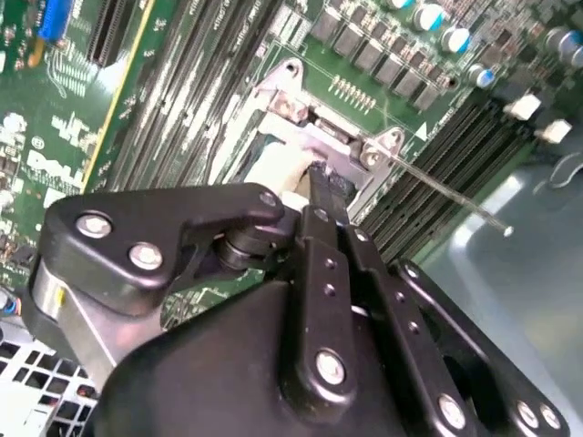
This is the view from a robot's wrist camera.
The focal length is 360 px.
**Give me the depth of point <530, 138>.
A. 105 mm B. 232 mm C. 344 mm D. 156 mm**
D. 156 mm

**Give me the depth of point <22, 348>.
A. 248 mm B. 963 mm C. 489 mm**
A. 248 mm

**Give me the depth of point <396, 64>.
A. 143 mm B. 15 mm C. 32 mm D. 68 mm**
A. 143 mm

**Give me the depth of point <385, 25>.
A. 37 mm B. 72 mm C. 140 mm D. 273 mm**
C. 140 mm

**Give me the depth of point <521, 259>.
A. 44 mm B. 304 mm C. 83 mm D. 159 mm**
D. 159 mm

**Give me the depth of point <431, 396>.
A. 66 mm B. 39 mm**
A. 66 mm

